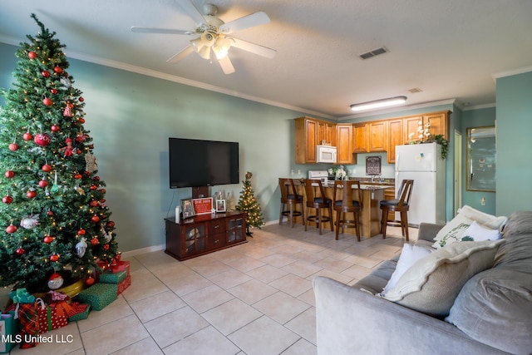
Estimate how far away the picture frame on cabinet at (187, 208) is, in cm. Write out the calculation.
Endpoints: (185, 198), (189, 217)
Actual size ≈ 29.0 cm
Apparent size = sqrt((189 - 185)^2 + (217 - 198)^2) = 19 px
Focal length ≈ 250 px
Depth = focal length * actual size / apparent size = 250 * 29.0 / 19 = 381.6 cm
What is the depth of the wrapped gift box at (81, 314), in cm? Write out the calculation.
Endpoints: (86, 303), (69, 322)
Actual size ≈ 21.1 cm
Apparent size = sqrt((86 - 69)^2 + (322 - 303)^2) = 25 px
Depth = focal length * actual size / apparent size = 250 * 21.1 / 25 = 211.0 cm
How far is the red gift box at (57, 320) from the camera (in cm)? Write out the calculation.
Endpoints: (37, 313), (76, 313)
Actual size ≈ 31.3 cm
Apparent size = 76 - 37 = 39 px
Depth = focal length * actual size / apparent size = 250 * 31.3 / 39 = 200.6 cm
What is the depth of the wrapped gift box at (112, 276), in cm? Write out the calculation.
Endpoints: (99, 278), (126, 276)
Actual size ≈ 27.6 cm
Apparent size = sqrt((126 - 99)^2 + (278 - 276)^2) = 27 px
Depth = focal length * actual size / apparent size = 250 * 27.6 / 27 = 255.6 cm
